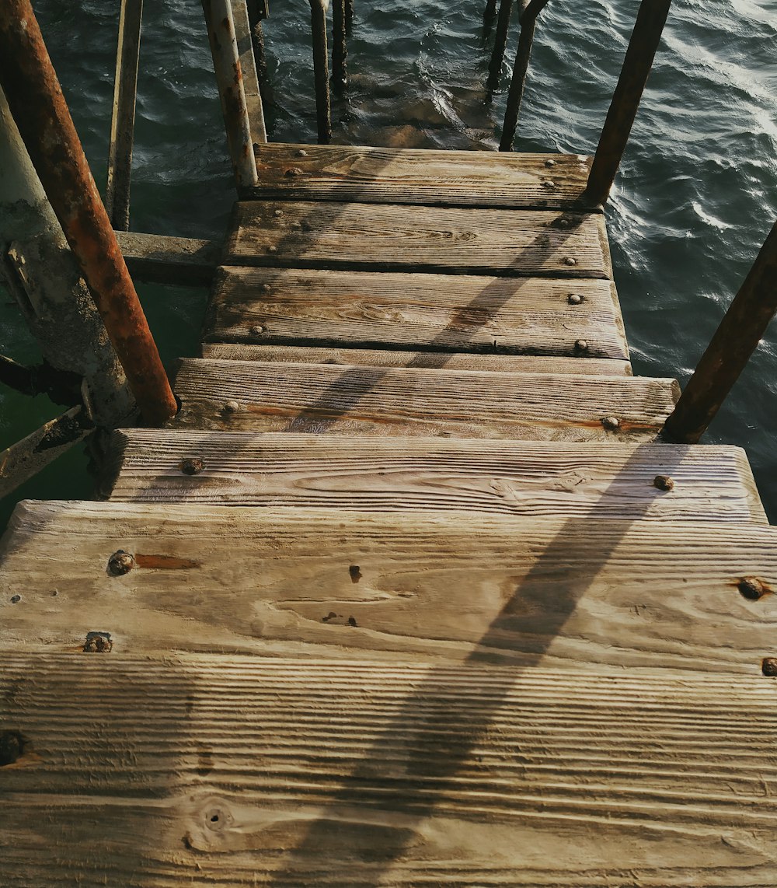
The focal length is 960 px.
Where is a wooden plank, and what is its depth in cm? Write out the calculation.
Location: (433, 473)
Endpoints: (109, 469), (757, 491)
Size in the image = √((757 - 109)² + (491 - 469)²) = 648 px
Actual size ≈ 79.0 cm
Distance = focal length · actual size / size in the image = 960 · 79.0 / 648 = 117.0 cm
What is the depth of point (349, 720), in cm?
89.1
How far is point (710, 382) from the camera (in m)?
1.243
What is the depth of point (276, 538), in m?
1.018
